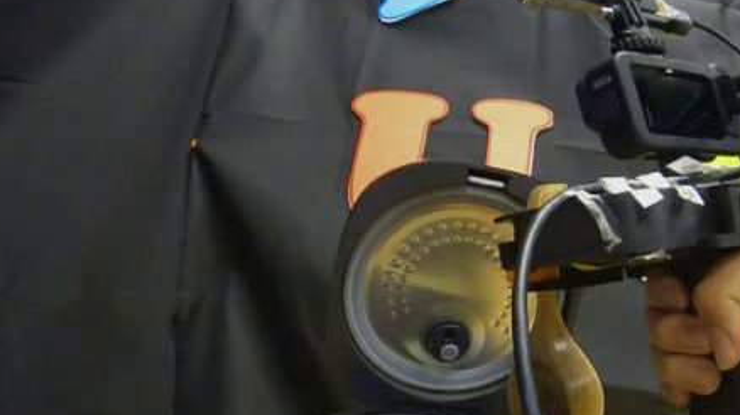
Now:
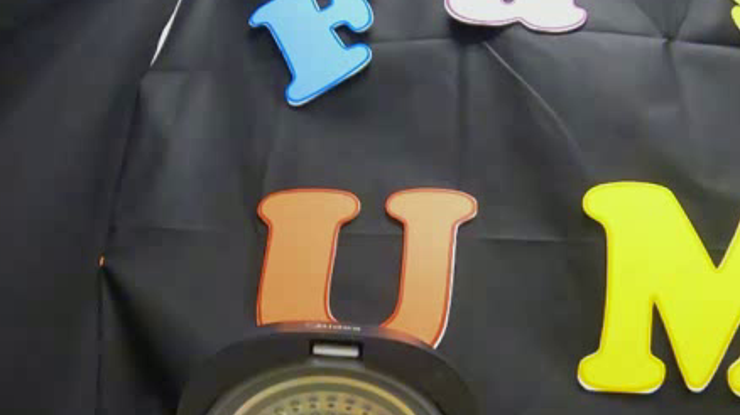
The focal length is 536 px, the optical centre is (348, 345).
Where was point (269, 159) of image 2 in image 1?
[361, 64]
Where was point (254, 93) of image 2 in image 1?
[345, 9]
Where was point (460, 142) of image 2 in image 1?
[539, 65]
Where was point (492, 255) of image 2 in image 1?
[565, 159]
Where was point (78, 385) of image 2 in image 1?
[159, 261]
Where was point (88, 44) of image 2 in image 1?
out of view
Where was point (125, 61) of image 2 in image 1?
out of view
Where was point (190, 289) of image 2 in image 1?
[281, 174]
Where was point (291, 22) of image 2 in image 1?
out of view
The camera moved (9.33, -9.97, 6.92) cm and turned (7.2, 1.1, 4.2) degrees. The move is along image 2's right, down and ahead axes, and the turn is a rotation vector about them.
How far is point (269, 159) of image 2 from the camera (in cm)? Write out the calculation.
Match in image 1: (361, 64)
Lens distortion: too large to triangulate
Depth by eye: about 78.1 cm
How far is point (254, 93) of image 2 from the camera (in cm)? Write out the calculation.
Match in image 1: (345, 9)
Lens distortion: too large to triangulate
Depth by eye: about 80.7 cm
